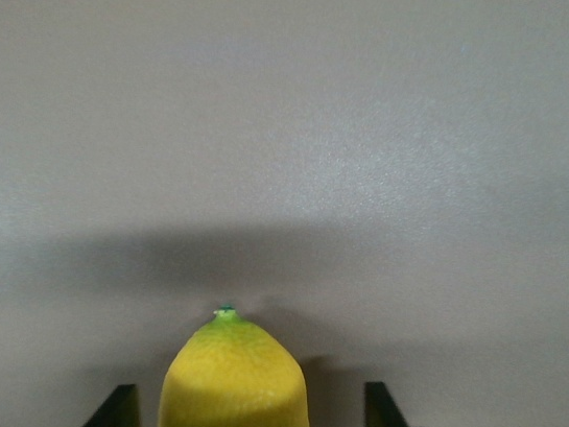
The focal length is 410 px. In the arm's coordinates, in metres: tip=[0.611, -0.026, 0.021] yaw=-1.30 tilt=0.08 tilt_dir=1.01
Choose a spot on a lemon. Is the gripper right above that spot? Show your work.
Lemon: pixel (233, 420)
Where the gripper would land: (252, 390)
Error right in the picture ≈ -0.002 m
Error up in the picture ≈ 0.004 m
Picture right, in the arm's axes = (cos(yaw), sin(yaw)) = (cos(-1.30), sin(-1.30)) = (0.267, -0.964)
Picture up, in the arm's axes = (-sin(yaw), cos(yaw)) = (0.964, 0.267)
Move = error right × picture right + error up × picture up = -0.002 × (0.267, -0.964) + 0.004 × (0.964, 0.267) = (0.003, 0.003) m
Target = tip + move = (0.611, -0.026) + (0.003, 0.003) = (0.614, -0.023) m
Distance to move = √(0.003² + 0.003²) = 0.004 m
Lined up (within 0.02 m)? 0.004 < 0.02, so yes
